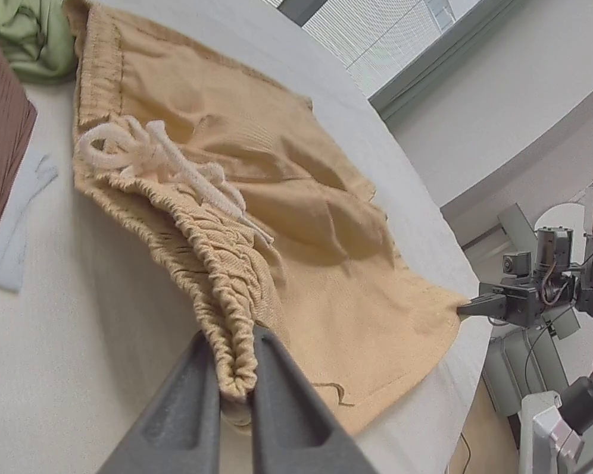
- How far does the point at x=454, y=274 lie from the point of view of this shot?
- Roughly 812 mm
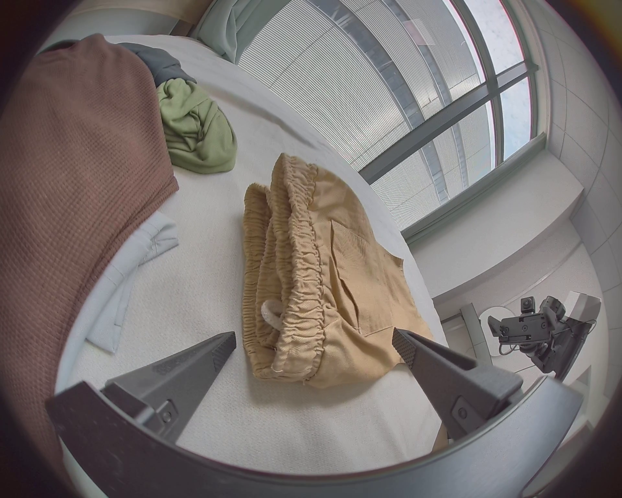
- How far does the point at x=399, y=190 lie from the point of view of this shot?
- Roughly 1461 mm
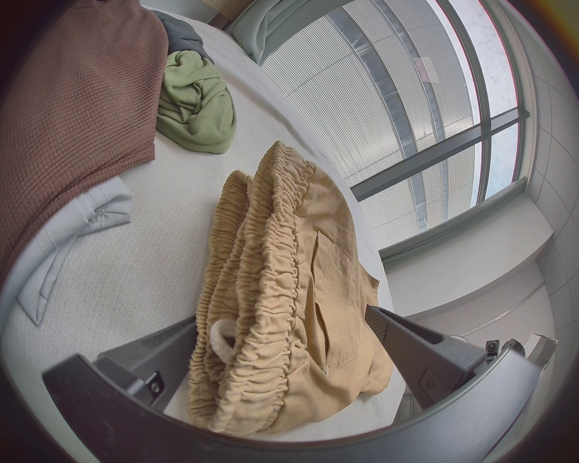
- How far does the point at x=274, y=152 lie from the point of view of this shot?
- Roughly 88 mm
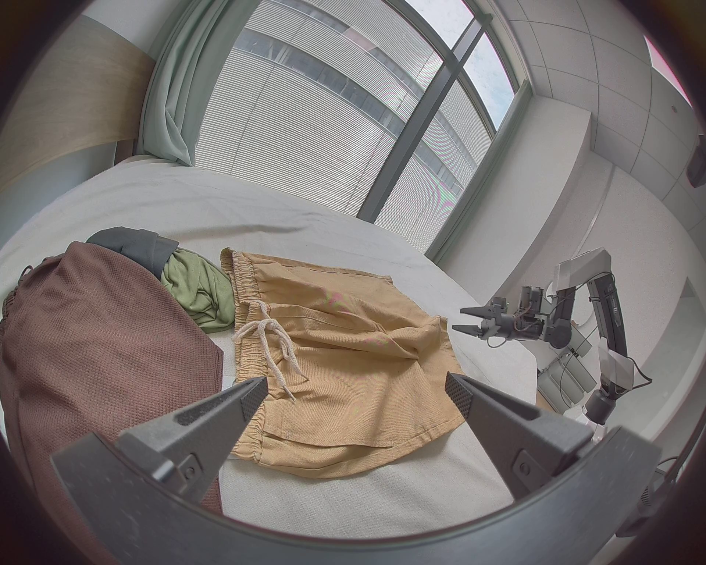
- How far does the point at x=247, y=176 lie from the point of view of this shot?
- Roughly 924 mm
